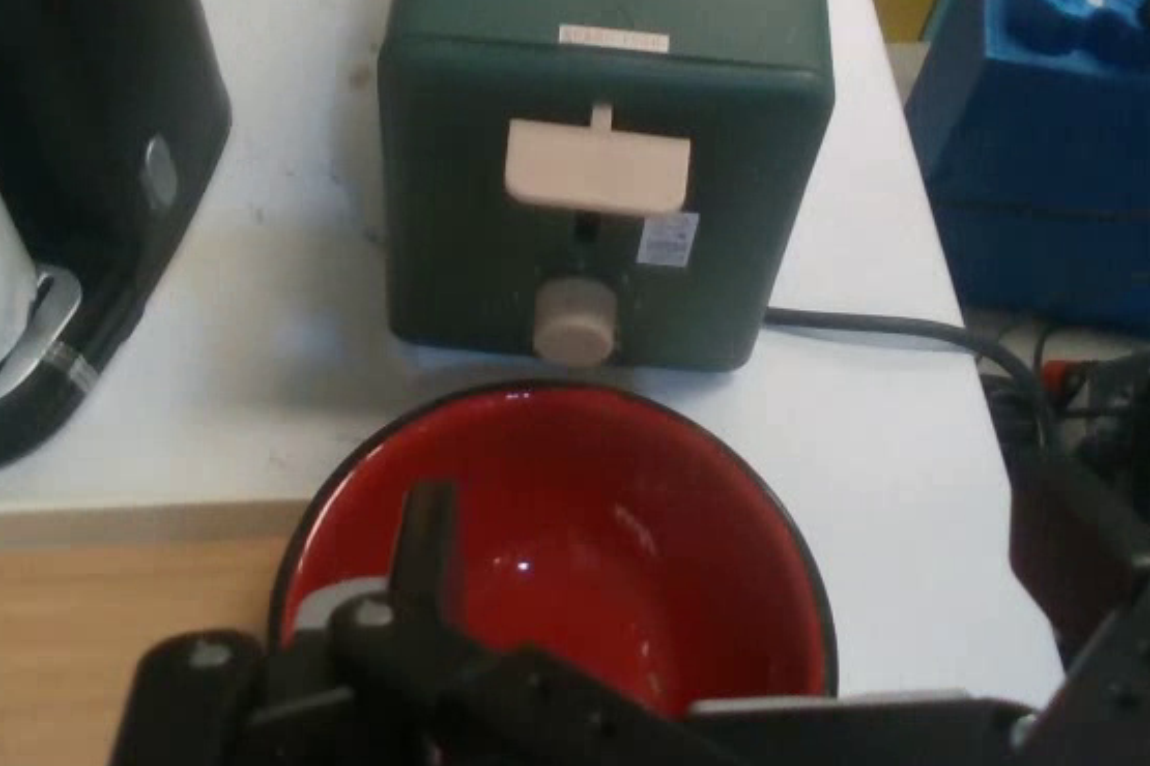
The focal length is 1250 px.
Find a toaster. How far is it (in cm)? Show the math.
Position in the image: (606, 65)
Opposite edges: (378, 82), (831, 82)
Size in pixels = 831 − 378 = 453 px
Real size ≈ 12.5 cm
Distance from the camera = focal length × real size ÷ size in pixels = 1250 × 12.5 ÷ 453 = 34.5 cm
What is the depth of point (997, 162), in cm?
100.5
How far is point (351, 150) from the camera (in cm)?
52.0
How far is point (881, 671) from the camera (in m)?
0.406
